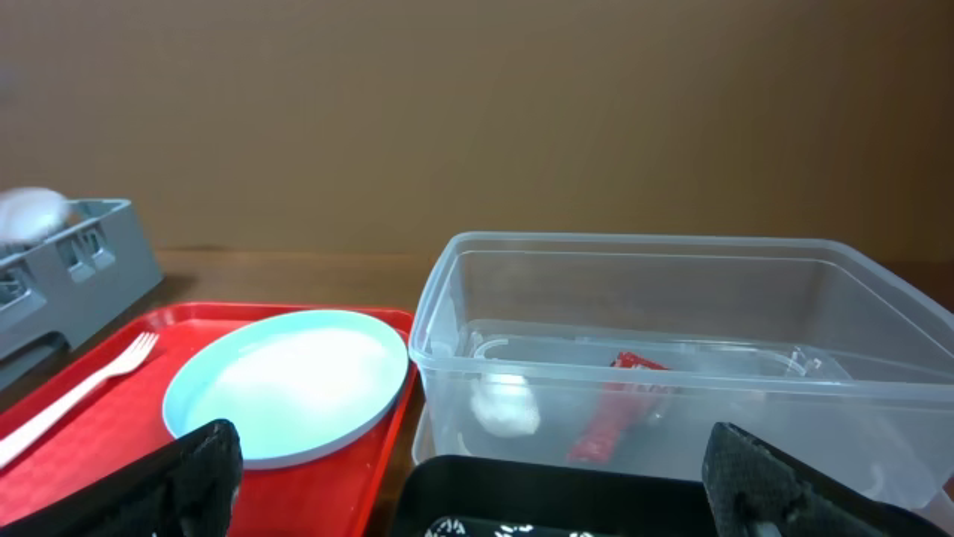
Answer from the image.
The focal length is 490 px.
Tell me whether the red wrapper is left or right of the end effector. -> right
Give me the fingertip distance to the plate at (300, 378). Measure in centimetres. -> 34
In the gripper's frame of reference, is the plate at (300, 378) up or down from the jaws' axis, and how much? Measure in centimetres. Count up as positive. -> -18
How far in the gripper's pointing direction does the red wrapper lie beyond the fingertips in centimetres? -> 13
